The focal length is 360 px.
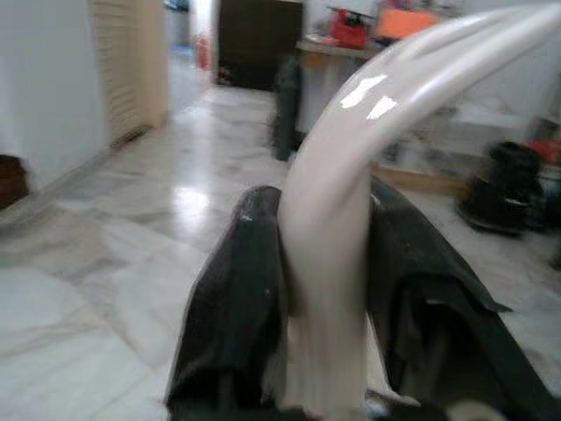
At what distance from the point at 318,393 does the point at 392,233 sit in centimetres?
5.0

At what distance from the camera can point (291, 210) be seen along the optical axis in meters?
0.068

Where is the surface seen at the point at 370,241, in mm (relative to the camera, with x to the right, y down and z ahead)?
(18, 7, 73)

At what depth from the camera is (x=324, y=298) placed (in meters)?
0.075

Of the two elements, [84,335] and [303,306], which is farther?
[84,335]

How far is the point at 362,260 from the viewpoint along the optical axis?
0.240 ft

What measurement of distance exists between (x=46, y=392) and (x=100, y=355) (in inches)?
5.16

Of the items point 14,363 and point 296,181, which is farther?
point 14,363

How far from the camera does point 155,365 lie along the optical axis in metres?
0.938

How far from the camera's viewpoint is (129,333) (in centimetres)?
101.0

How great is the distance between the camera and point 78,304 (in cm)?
108.1

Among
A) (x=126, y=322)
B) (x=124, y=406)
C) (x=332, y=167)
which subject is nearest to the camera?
(x=332, y=167)

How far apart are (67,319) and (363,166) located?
120.6cm

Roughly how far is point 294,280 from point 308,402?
4.0cm

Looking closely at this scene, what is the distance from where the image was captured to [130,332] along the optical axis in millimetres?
1013

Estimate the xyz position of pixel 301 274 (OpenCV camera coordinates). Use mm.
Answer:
(4, 14, 72)

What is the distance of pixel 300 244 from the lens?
69 mm

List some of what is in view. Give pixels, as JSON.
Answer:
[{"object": "cream dustpan handle", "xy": [351, 148]}]
